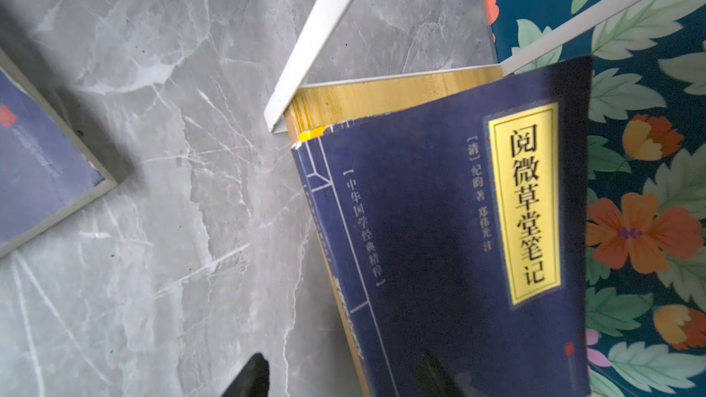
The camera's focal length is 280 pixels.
> If someone wants the gripper to back off from the book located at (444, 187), which way, left or right, should they move it in the camera's view?
left
> If the gripper moved sideways into the book, which side of the gripper, left or right, would lead into the contact, as the camera sees it?
right
